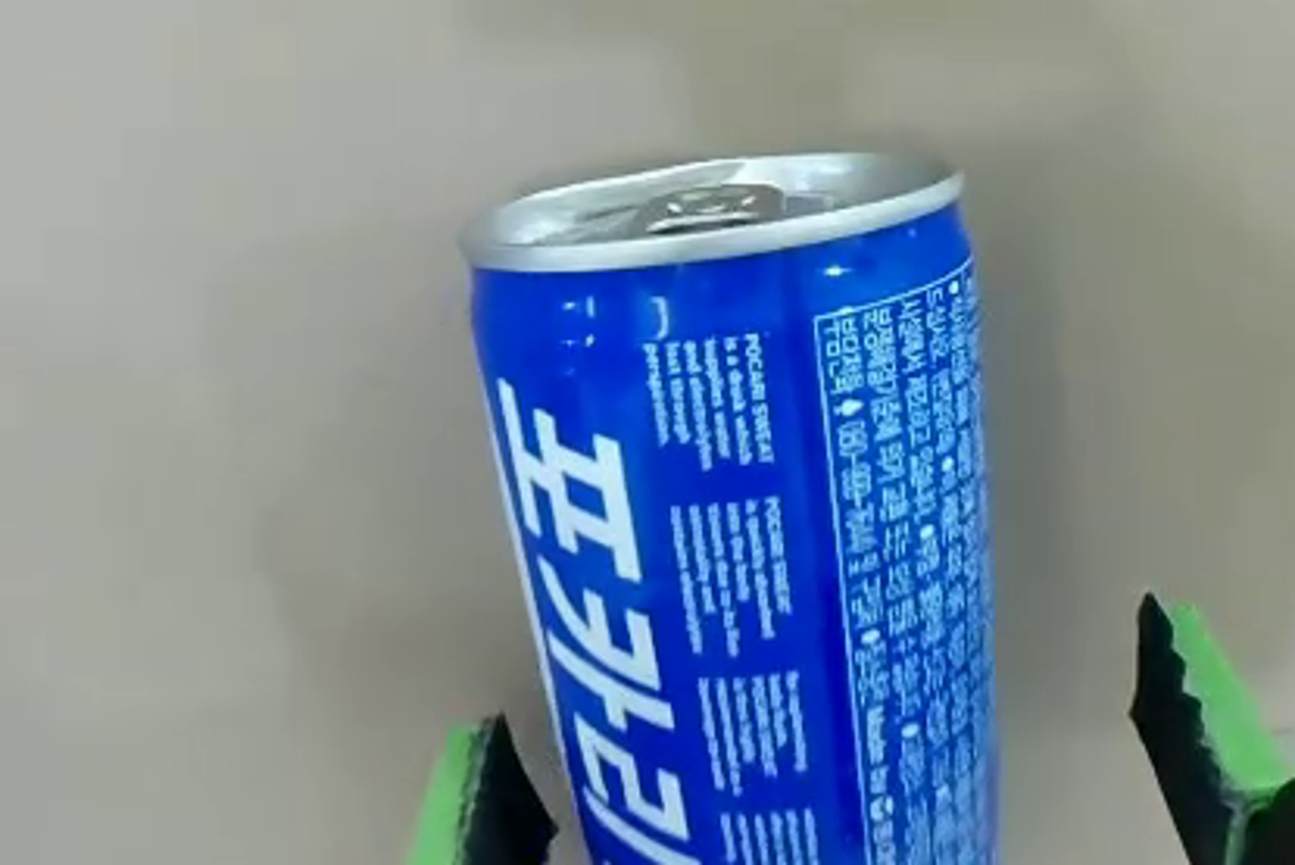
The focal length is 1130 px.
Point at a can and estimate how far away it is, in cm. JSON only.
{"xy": [747, 629], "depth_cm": 10.0}
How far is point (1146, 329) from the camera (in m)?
0.151
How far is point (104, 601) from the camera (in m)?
0.147
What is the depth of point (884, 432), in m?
0.099
